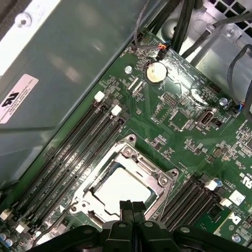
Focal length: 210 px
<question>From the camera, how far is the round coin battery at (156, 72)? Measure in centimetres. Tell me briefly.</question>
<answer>20.3 cm from the camera.</answer>
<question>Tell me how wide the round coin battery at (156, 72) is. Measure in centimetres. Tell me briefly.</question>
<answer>About 2.0 cm across.</answer>
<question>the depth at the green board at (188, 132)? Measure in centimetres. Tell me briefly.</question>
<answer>About 21.0 cm.</answer>
